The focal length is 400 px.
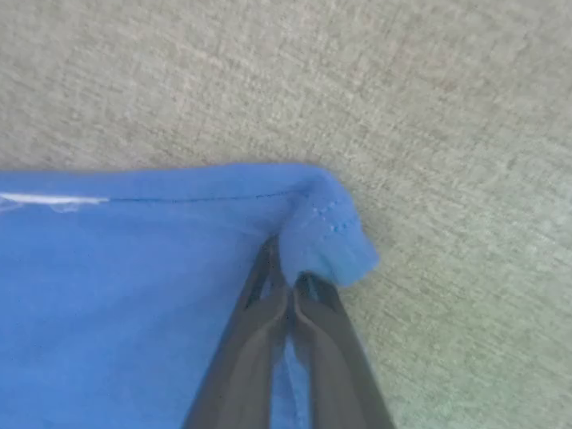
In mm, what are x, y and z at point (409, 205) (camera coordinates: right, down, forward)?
(26, -2, 84)

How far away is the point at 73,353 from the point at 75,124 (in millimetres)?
60

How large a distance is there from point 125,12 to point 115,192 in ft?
0.130

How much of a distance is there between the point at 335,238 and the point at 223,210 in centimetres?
2.6

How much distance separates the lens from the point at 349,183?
0.279 feet

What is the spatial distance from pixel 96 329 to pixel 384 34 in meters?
0.097

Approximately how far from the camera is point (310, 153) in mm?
85

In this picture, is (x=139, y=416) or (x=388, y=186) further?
(x=139, y=416)

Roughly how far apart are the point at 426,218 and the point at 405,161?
0.013m

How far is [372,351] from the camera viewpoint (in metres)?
0.094

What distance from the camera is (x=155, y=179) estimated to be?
0.089 meters

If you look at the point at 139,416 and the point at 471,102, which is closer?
the point at 471,102

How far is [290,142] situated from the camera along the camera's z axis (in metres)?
0.085

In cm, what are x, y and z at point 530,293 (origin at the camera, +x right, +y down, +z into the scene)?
(5.2, 1.7, 8.5)

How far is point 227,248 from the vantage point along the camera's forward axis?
0.301 ft

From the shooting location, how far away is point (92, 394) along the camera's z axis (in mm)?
105

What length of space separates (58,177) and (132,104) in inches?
1.03

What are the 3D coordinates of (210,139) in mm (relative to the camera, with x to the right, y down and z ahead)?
(-17, -17, 87)

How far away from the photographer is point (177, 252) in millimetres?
93

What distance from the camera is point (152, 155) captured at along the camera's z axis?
0.293ft
